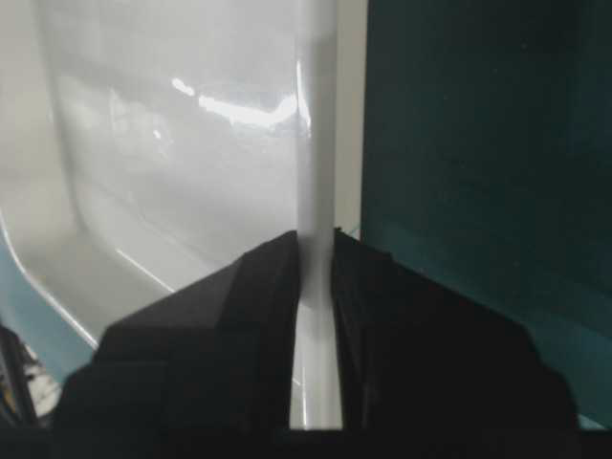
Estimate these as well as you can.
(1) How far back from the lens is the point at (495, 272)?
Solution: 15.8 cm
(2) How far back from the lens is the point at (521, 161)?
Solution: 14.1 cm
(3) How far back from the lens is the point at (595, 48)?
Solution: 12.0 cm
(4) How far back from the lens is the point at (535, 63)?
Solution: 13.0 cm
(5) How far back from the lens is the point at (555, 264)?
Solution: 14.4 cm
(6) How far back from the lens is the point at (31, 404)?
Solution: 89.6 cm
